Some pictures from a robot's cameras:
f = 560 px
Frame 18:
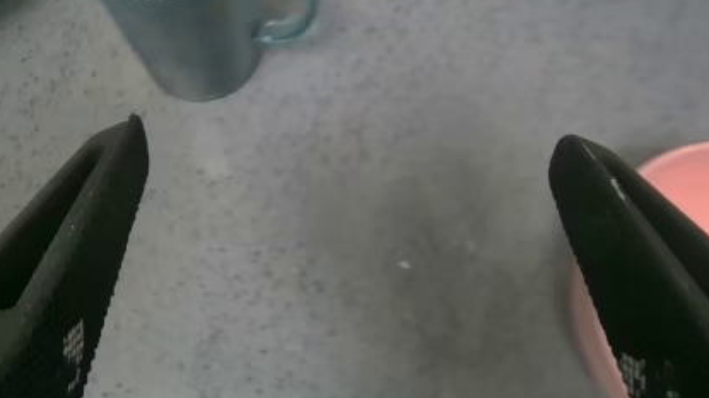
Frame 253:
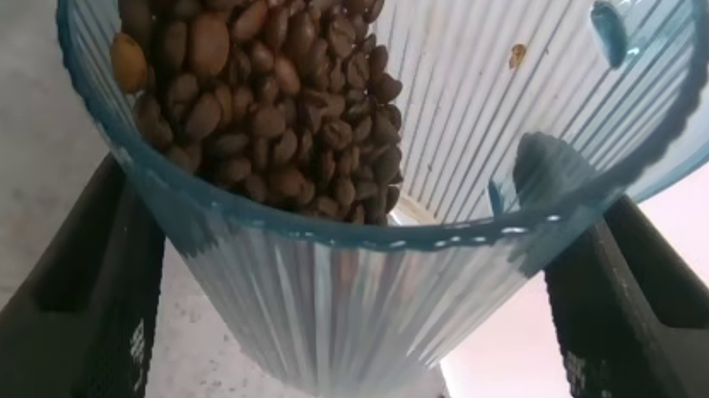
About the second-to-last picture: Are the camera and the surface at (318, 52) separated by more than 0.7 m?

no

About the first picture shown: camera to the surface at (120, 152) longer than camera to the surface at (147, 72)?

no

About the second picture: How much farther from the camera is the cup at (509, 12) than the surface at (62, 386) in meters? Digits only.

0.057

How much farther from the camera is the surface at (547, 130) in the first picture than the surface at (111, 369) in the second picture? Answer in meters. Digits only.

0.266

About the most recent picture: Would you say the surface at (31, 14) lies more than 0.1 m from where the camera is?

yes

